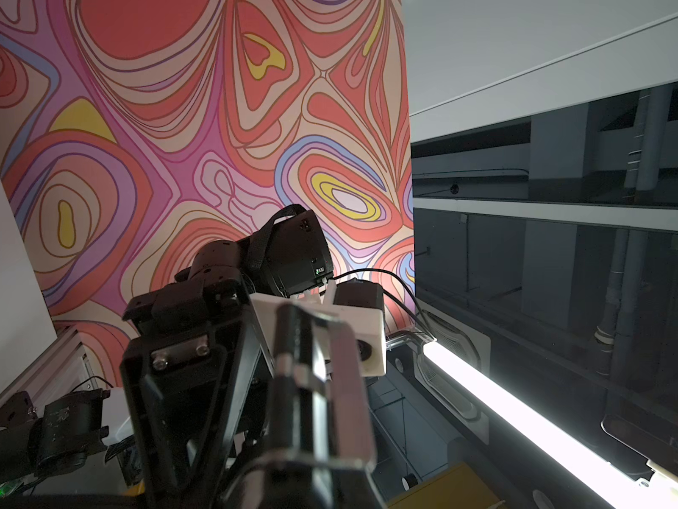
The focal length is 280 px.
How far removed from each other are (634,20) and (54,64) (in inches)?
75.01

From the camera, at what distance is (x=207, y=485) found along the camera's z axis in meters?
0.11

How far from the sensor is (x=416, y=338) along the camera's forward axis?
94.6 cm

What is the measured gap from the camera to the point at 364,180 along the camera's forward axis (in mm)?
811

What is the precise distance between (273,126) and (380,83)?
12.53 inches

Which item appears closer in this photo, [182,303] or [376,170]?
[182,303]

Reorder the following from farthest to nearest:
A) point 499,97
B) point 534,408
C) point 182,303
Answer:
point 499,97
point 534,408
point 182,303

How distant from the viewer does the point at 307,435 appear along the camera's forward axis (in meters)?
0.07

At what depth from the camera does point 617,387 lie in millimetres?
1619

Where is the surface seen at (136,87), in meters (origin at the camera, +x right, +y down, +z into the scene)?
(-0.428, -0.331, 0.560)

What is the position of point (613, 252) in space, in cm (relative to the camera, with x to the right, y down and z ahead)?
(134.7, -1.3, 152.5)

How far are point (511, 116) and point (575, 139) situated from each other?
35.4 cm

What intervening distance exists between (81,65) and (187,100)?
19.6 centimetres

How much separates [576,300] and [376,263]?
1685 mm

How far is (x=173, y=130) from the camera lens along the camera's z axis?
1.970ft

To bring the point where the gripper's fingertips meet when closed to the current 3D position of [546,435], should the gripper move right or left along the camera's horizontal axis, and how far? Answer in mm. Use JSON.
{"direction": "right", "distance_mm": 407}

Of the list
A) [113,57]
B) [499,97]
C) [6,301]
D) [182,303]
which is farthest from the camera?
[499,97]

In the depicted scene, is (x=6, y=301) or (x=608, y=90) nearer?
(x=6, y=301)

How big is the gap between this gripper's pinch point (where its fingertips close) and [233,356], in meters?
0.07

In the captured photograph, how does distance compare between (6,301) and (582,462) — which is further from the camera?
(582,462)

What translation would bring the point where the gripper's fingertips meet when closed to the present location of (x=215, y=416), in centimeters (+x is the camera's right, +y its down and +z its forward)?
(-4.8, 1.9, 2.9)

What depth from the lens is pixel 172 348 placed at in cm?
14.3

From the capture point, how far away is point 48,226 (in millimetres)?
542

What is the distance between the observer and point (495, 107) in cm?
181.4

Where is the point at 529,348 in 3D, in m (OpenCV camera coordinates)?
(1.262, 0.584, 2.028)

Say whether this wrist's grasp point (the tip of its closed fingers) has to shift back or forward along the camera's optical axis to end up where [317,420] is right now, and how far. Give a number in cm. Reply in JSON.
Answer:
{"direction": "back", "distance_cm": 1.9}

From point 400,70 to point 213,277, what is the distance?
831 millimetres
